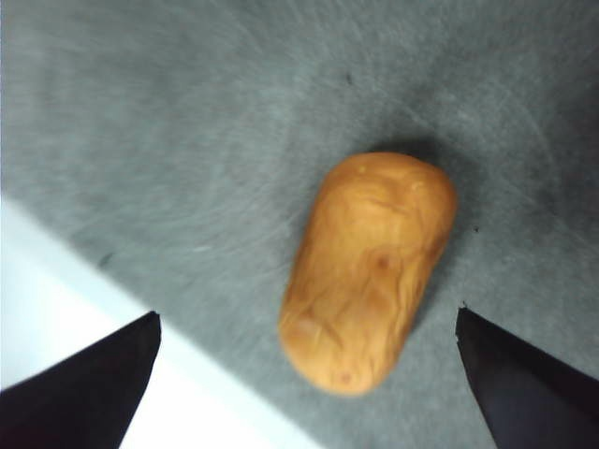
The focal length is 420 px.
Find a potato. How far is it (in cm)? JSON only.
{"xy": [381, 219], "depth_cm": 13.0}
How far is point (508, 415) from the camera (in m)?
0.095
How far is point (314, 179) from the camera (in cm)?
17.9
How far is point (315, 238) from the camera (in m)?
0.138
